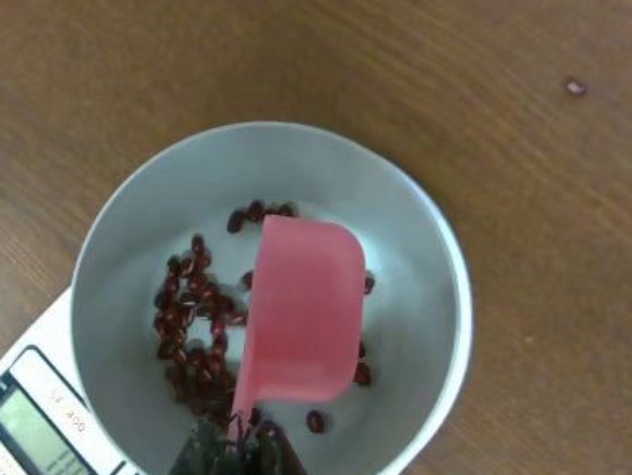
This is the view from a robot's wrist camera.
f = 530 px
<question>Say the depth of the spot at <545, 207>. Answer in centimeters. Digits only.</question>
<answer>25.7</answer>
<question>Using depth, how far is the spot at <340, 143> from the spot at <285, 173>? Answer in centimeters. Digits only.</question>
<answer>3.0</answer>
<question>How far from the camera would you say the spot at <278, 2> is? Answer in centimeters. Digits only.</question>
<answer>28.5</answer>
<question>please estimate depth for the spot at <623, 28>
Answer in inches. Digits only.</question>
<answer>11.0</answer>
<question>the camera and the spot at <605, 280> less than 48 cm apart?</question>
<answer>yes</answer>
